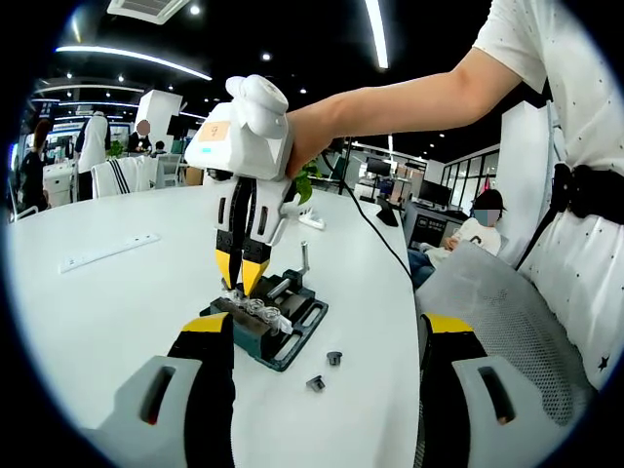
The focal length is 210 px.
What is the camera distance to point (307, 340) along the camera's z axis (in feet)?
0.783

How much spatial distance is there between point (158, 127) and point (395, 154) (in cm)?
679.7

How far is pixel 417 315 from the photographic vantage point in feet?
1.166

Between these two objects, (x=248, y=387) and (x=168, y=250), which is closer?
(x=248, y=387)

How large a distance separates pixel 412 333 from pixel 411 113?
316 millimetres

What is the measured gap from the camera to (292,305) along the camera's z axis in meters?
0.265

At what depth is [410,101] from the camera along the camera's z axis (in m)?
0.170

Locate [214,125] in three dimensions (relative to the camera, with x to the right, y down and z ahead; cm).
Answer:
(-7.1, -6.9, 11.2)

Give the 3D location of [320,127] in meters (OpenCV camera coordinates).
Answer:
(-0.001, -0.098, 0.183)

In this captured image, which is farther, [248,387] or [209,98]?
[209,98]

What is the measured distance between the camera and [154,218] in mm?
477

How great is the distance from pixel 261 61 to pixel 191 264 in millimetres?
4093

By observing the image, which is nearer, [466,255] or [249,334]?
[249,334]

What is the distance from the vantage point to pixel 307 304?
0.293 meters

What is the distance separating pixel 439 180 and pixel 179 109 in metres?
7.974

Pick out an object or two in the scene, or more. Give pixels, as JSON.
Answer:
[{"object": "white ruler-like strip", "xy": [107, 252]}, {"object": "dark vise", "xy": [293, 336]}]

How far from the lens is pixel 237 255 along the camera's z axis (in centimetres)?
20.3

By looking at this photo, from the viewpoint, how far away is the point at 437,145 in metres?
4.836
